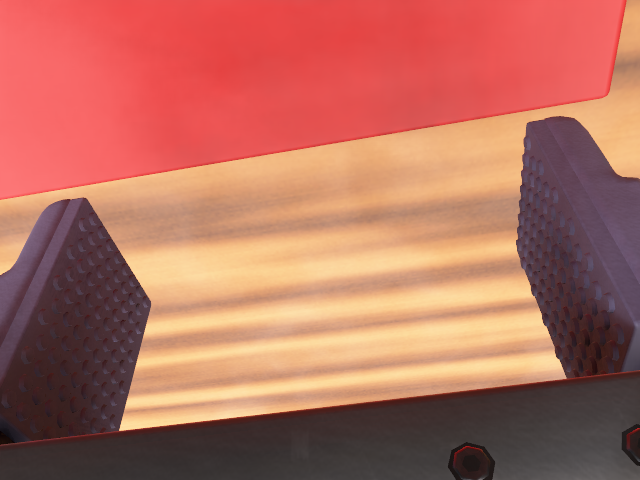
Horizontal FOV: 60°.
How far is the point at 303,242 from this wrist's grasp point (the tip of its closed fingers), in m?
0.12

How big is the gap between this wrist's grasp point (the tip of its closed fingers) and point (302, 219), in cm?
10.7

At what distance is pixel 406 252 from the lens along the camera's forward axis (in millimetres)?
253

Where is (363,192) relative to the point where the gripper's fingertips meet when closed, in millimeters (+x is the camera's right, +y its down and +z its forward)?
(19, -16, 98)

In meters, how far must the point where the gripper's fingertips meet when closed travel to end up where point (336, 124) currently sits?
0.03

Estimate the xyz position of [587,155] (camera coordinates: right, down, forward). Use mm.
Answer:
(48, -15, 101)

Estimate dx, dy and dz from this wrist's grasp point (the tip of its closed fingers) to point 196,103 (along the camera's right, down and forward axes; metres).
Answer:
(-0.030, -0.031, 0.012)

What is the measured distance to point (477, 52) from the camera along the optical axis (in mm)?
136

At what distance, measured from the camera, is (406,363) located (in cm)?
31.4

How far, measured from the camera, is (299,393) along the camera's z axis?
1.095 feet

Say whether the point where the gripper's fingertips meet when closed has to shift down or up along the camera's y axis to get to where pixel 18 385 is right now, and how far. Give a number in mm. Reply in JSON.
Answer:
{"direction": "down", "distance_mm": 28}

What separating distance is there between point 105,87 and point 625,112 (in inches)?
7.04

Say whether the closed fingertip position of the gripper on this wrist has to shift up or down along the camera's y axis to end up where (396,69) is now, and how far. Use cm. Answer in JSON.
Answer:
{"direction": "up", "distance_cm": 3.9}

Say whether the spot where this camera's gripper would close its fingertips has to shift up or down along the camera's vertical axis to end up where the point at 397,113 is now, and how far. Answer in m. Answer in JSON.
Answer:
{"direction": "up", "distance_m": 0.030}

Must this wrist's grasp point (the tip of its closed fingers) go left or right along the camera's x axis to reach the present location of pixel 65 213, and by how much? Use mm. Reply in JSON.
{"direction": "left", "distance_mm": 53}

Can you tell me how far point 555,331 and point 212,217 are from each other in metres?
0.16

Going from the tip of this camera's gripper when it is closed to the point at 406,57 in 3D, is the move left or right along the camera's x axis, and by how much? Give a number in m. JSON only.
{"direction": "right", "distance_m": 0.023}

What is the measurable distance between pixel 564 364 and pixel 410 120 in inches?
2.85

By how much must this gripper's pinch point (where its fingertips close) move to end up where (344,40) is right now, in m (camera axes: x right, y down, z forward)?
(0.007, -0.044, 0.002)

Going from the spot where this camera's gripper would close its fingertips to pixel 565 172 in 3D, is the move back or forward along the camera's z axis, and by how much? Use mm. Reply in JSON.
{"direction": "back", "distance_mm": 32}
